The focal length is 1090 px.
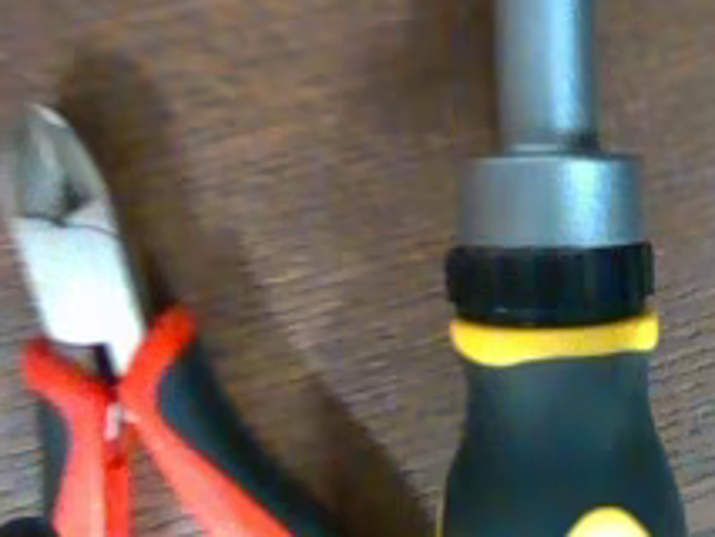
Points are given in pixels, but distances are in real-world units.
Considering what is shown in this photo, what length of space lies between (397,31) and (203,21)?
2.5cm

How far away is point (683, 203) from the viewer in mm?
138

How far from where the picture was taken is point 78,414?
0.139 metres

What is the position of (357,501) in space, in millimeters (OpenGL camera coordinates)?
(1, -31, -151)

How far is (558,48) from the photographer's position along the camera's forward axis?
12.2 cm

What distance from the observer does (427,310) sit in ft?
0.476

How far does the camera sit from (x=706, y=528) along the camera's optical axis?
0.146 m

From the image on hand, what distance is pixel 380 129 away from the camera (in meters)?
0.141

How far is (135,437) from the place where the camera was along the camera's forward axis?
15.1 cm

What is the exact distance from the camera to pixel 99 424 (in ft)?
0.460

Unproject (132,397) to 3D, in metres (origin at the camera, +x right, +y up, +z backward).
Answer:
(-0.027, -0.015, -0.138)

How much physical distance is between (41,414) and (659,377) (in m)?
0.079

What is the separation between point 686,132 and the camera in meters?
0.136

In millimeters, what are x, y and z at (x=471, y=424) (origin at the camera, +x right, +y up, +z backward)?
(14, -18, -127)

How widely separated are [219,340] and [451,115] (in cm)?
4.3

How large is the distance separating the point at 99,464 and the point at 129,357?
0.046 feet

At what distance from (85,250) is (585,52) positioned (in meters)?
0.065
